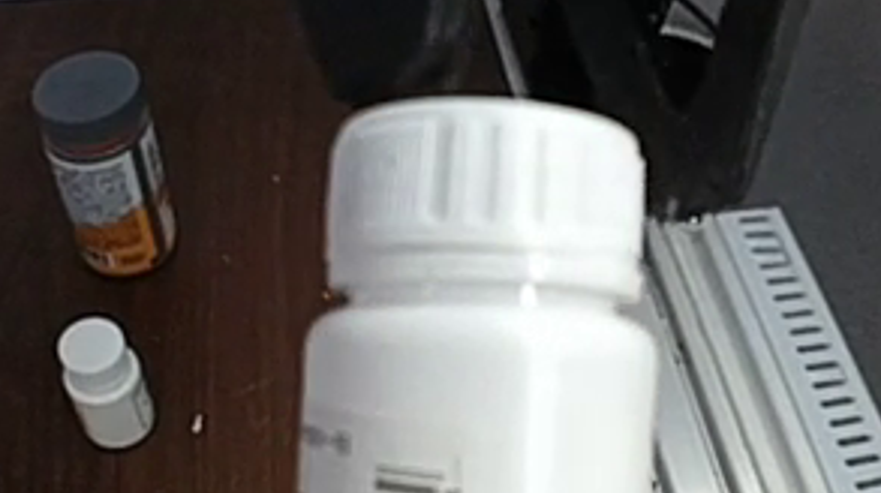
As far as I can tell, the white bottle seen at (479, 389) is 8 centimetres from the camera.
The z-distance from the camera to the white cap seen at (455, 187) is 8 centimetres.
At full length, the white cap seen at (455, 187) measures close to 3 centimetres.
